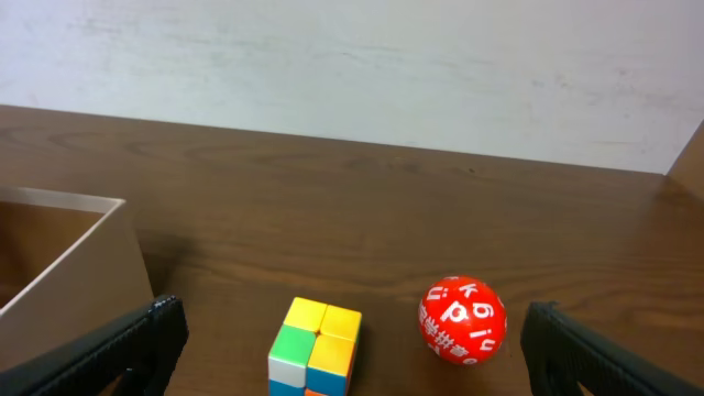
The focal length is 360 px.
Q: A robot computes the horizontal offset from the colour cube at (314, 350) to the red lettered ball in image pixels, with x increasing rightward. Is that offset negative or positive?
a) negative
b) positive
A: b
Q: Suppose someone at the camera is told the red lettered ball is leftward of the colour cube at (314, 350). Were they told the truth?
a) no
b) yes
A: a
